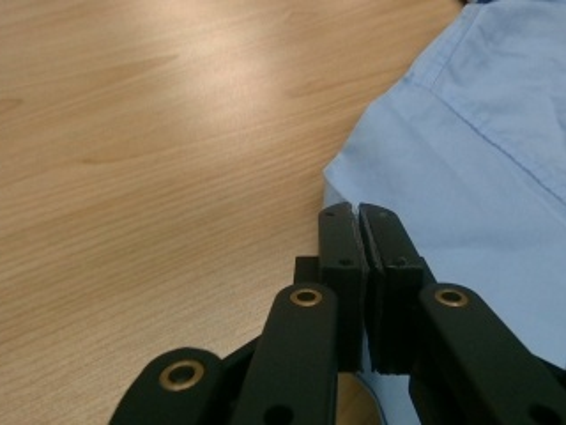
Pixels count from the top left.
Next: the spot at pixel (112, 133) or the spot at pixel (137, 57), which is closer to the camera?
the spot at pixel (112, 133)
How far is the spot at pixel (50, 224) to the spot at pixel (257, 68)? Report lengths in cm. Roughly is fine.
roughly 12 centimeters
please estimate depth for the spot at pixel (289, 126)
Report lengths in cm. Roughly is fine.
roughly 18 centimeters
